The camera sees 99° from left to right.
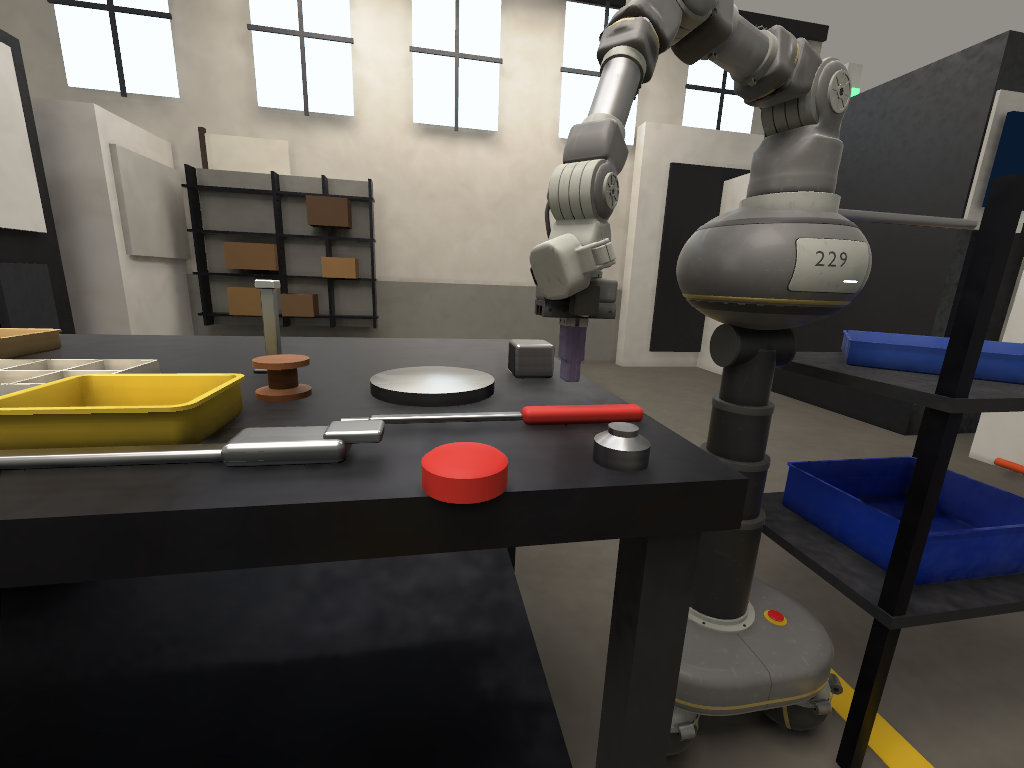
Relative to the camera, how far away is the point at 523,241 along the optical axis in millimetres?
5179

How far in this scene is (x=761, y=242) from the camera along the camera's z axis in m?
0.752

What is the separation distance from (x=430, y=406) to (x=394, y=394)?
5.0cm

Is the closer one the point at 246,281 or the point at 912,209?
the point at 912,209

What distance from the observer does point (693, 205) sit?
518.7cm

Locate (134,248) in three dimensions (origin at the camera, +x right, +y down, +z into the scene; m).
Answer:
(-3.193, -1.146, 3.696)

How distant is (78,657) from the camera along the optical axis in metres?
0.768

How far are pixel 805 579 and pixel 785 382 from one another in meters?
3.275

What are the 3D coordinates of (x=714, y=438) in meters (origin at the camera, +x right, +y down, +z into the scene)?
(0.446, 0.120, 0.963)

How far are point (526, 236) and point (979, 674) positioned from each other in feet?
15.892

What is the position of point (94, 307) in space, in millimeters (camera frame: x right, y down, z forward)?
(-3468, -635, 3629)

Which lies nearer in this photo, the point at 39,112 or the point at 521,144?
the point at 39,112

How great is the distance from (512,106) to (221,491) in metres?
5.483

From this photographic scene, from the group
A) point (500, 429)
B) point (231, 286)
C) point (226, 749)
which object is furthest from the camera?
point (231, 286)

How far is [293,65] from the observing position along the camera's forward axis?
169.38 inches

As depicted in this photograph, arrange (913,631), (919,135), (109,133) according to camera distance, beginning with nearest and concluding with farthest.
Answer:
1. (913,631)
2. (919,135)
3. (109,133)

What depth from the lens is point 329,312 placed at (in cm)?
460.6

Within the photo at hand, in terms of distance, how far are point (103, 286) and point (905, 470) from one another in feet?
17.120

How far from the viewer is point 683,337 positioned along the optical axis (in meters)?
5.568

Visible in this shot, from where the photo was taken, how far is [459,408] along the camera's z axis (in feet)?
1.847

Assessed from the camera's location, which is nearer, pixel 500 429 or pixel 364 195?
pixel 500 429

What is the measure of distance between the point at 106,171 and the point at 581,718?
4.821m

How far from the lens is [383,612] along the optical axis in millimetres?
897
